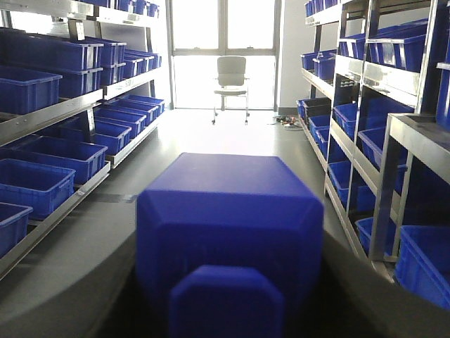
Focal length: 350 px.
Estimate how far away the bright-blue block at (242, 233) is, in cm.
8.4
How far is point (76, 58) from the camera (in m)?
2.05
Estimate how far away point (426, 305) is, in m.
0.07
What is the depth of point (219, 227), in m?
0.07
